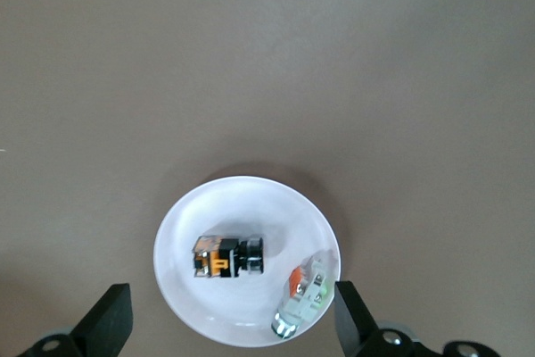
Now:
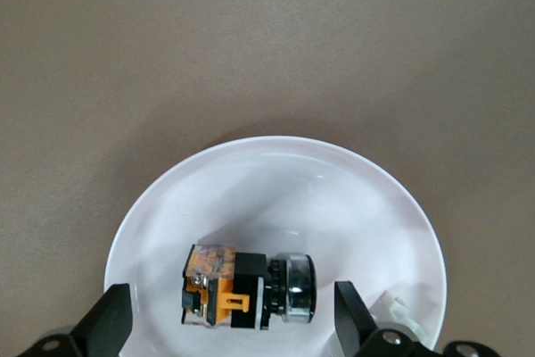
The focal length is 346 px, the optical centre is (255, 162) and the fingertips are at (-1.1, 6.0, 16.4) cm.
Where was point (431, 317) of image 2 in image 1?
[336, 267]
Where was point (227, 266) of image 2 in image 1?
[216, 245]
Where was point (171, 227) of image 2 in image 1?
[187, 227]
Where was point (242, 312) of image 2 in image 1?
[223, 269]
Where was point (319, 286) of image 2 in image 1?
[273, 254]
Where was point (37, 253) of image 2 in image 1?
[117, 247]
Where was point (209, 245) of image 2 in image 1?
[208, 236]
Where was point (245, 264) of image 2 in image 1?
[225, 244]
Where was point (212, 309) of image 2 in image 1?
[210, 268]
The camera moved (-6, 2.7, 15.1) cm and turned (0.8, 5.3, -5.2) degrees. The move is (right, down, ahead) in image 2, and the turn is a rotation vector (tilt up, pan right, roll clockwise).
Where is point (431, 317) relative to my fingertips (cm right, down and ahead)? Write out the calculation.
In image 1: (336, 267)
Lens distortion: small
Corrected for the turn = (336, 267) rotated by (-0.8, -5.3, 5.2) degrees = (293, 276)
Disparity in x = 293 − 431 = -138 px
Pixels from centre = 293 − 255 = 38 px
Depth = (focal length × move right − pixels from centre × move ahead) / disparity = (346 × (-6) − 38 × 15.1) / (-138) = (-2076 − 573.8) / (-138) = -2649.8 / (-138) = 19.2 cm
Right of the camera ≈ 9.9 cm
Down from the camera ≈ 8.7 cm
From the fingertips = (right, down, depth) − fingertips = (9.9, 8.7, 19.2) − (-1.1, 6.0, 16.4) = (11.0, 2.7, 2.8) cm
Between the fingers? no
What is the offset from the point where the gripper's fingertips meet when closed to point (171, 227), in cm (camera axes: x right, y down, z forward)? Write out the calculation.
In image 1: (187, 227)
Lens distortion: small
Corrected for the turn = (187, 227) rotated by (-0.8, -5.3, 5.2) degrees = (147, 226)
Disparity in x = 147 − 171 = -24 px
Pixels from centre = 147 − 255 = -108 px
Depth = (focal length × move right − pixels from centre × move ahead) / disparity = (346 × (-6) − (-108) × 15.1) / (-24) = (-2076 − (-1630.8)) / (-24) = -445.2 / (-24) = 18.6 cm
Right of the camera = (x − centre x) × depth / focal length = (171 − 255) × 18.6 / 346 = -4.5 cm
Down from the camera = (y − centre y) × depth / focal length = (227 − 162) × 18.6 / 346 = 3.5 cm
From the fingertips = (right, down, depth) − fingertips = (-4.5, 3.5, 18.6) − (-1.1, 6.0, 16.4) = (-3.4, -2.5, 2.2) cm
Between the fingers? no
